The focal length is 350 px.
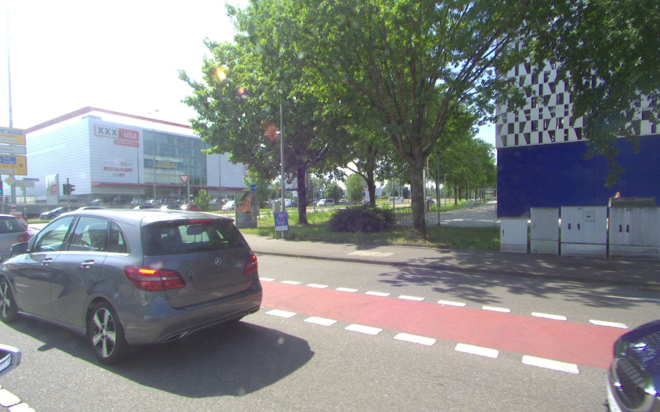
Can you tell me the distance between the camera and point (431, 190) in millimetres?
40943

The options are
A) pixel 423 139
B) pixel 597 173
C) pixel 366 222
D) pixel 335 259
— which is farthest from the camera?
pixel 597 173

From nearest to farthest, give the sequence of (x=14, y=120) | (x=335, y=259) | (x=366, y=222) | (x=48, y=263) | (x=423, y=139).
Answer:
(x=48, y=263), (x=335, y=259), (x=423, y=139), (x=366, y=222), (x=14, y=120)

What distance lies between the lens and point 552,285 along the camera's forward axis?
757 centimetres

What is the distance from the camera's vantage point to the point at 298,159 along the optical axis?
67.9 ft

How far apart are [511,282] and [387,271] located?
2.92 metres

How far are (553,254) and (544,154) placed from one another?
15.4 meters

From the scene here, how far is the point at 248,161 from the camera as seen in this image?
24925 mm

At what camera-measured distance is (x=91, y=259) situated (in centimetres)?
371

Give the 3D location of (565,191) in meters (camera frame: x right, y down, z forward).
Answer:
(15.35, -0.93, 22.87)

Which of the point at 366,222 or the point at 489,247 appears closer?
the point at 489,247

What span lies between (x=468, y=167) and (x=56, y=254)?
57.5m

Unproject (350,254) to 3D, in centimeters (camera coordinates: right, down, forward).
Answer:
(71, 160, 1197)

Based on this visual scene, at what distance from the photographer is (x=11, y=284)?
16.1ft

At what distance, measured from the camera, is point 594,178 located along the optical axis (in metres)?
22.0

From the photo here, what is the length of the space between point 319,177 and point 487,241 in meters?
18.6

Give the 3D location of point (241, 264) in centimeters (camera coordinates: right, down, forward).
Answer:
(-107, 68, 427)

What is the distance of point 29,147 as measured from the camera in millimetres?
22402

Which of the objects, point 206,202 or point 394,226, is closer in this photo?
point 394,226

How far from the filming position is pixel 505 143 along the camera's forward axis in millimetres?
28850

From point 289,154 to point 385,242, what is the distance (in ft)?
26.5

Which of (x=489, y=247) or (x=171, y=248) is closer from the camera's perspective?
(x=171, y=248)

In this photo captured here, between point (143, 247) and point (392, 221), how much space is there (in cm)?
1769
